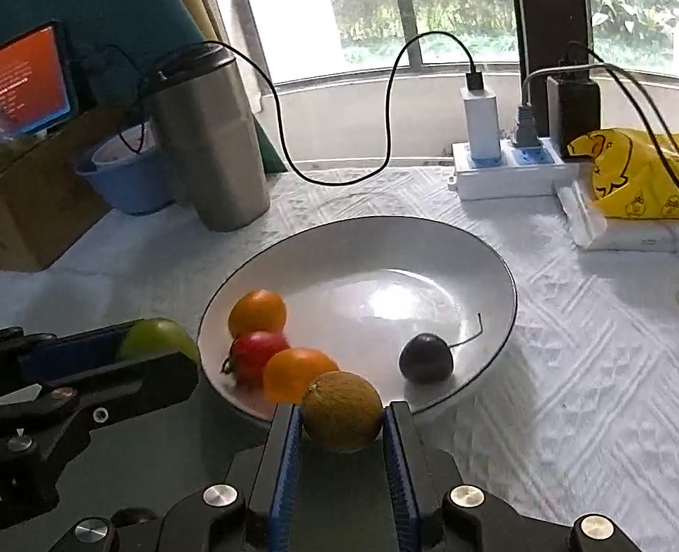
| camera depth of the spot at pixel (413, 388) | 7.9 in |
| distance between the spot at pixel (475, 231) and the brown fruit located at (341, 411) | 9.3 in |
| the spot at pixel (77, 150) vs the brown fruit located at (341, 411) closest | the brown fruit located at (341, 411) |
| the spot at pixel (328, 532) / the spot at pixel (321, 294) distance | 6.3 in |
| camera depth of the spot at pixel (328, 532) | 6.3 in |
